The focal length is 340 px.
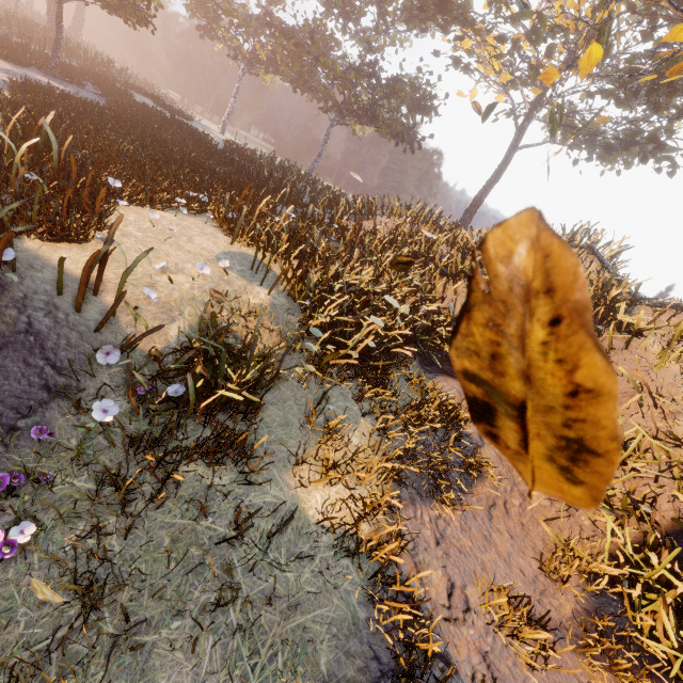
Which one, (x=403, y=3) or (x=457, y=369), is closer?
(x=457, y=369)

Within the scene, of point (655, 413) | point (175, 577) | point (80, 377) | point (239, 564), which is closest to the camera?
point (175, 577)

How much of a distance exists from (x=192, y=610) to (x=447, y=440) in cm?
513

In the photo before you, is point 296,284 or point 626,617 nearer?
point 626,617

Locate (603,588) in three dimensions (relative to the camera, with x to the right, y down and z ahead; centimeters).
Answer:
(410, 387, 535)

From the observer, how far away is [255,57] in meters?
33.2

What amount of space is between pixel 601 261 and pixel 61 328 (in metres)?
14.7

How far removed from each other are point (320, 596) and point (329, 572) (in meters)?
0.26

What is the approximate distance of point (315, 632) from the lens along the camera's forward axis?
126 inches

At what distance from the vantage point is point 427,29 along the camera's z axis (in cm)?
2425

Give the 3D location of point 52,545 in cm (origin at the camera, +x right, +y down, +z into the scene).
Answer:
(-261, 184, 308)

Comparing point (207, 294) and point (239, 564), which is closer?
point (239, 564)

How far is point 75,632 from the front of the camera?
9.02 feet

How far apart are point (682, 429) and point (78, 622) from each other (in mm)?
9686

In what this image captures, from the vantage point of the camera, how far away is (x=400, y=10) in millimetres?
26156

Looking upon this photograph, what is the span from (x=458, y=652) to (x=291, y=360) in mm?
4757

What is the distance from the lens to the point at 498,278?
348 millimetres

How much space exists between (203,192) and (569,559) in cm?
1233

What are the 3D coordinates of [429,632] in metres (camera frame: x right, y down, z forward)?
(0.87, 2.88, 3.38)

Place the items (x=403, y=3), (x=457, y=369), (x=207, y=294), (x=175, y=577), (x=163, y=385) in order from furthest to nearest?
(x=403, y=3) → (x=207, y=294) → (x=163, y=385) → (x=175, y=577) → (x=457, y=369)

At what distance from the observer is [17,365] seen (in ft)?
11.8

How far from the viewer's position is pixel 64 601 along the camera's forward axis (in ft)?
8.83

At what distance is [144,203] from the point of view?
7863mm
